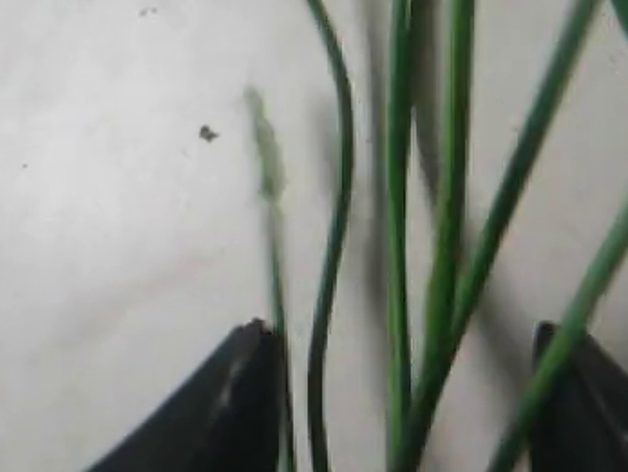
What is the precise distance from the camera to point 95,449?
0.645 ft

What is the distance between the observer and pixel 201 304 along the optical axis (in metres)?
0.181

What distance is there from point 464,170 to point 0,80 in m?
0.109

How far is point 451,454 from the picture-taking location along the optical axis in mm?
160

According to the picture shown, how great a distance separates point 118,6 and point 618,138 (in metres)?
0.106

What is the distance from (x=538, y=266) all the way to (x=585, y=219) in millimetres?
11

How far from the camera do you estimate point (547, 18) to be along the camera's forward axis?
0.473ft

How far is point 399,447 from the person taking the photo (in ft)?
0.538

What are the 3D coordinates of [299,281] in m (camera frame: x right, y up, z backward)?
(-0.003, -0.008, -0.171)

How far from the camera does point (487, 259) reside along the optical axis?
0.153 meters

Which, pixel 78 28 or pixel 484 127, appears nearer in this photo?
pixel 484 127

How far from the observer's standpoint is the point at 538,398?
11.4 centimetres

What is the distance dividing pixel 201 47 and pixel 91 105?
0.097 feet

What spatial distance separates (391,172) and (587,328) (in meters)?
0.043

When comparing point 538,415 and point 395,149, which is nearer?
point 538,415

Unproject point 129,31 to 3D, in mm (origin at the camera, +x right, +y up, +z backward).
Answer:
(-38, 42, -186)

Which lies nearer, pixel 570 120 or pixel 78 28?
pixel 570 120

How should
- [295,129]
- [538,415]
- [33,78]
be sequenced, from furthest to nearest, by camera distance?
[33,78]
[295,129]
[538,415]

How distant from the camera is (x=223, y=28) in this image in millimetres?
175

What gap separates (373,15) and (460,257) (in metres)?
0.047

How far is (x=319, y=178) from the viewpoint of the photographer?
0.167 meters

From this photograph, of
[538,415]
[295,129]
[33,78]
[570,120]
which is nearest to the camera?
[538,415]

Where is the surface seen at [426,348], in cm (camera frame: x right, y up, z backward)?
(2.0, -2.0, -16.0)
